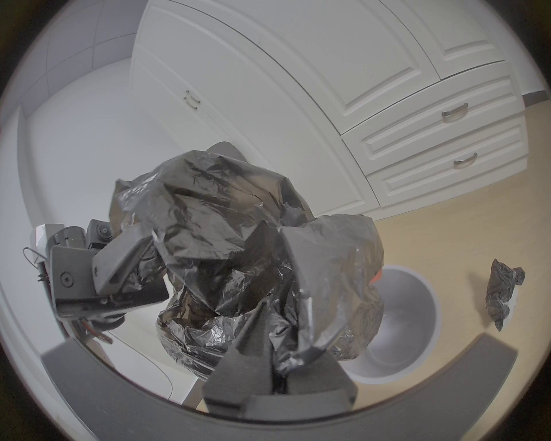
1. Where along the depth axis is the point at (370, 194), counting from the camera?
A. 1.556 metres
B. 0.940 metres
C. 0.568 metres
C
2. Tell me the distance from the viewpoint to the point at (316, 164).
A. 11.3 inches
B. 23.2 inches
B
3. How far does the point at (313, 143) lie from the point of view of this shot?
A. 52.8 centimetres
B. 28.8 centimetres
A
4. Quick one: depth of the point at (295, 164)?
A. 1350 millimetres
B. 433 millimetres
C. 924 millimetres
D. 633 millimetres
D
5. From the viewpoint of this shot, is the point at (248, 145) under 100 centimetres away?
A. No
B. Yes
B
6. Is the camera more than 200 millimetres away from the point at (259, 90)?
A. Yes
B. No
A
